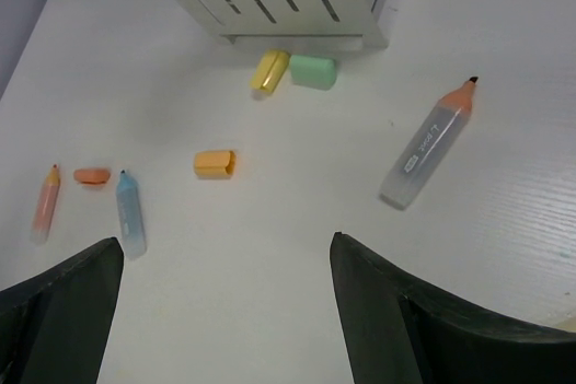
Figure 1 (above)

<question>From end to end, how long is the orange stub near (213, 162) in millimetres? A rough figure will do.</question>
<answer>40 mm.</answer>
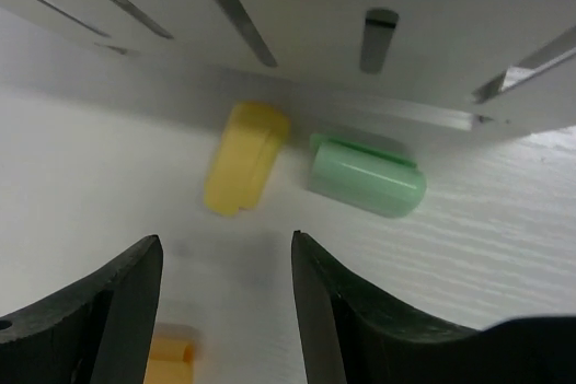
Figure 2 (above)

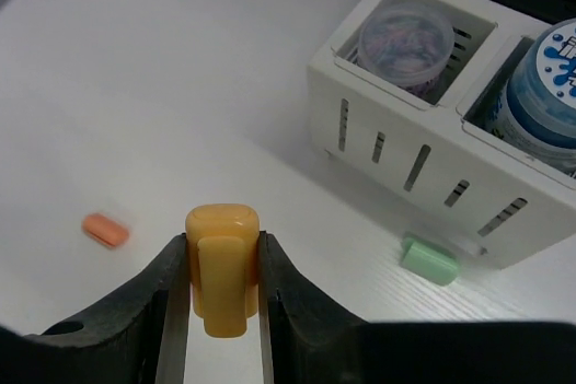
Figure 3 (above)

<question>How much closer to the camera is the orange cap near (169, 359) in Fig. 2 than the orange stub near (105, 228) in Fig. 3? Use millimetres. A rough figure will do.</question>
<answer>222 mm.</answer>
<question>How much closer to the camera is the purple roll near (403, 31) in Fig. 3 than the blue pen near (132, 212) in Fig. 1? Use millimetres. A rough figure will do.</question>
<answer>149 mm.</answer>
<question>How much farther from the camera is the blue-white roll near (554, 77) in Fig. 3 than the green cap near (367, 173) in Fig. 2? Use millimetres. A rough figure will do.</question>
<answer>68 mm.</answer>
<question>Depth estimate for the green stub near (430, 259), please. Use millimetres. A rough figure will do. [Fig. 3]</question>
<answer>334 mm.</answer>
